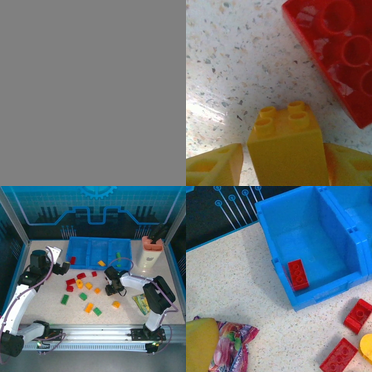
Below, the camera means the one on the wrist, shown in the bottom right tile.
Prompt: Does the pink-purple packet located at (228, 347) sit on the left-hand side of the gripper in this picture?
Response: yes

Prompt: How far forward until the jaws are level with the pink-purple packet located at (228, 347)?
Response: 0.15 m

